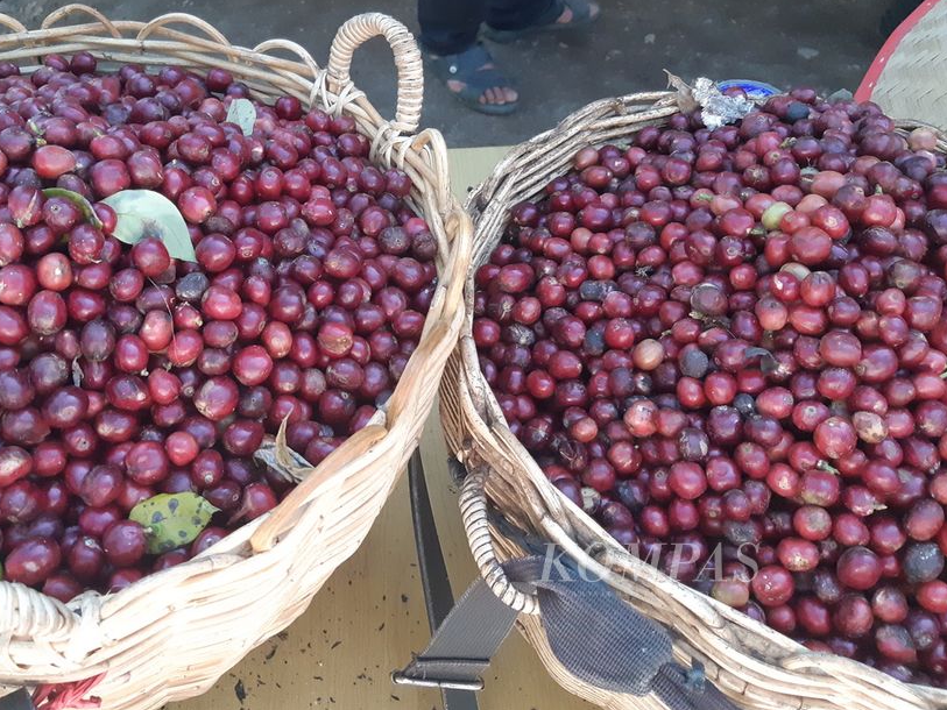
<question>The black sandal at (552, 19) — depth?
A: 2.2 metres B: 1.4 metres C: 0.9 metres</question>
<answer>A</answer>
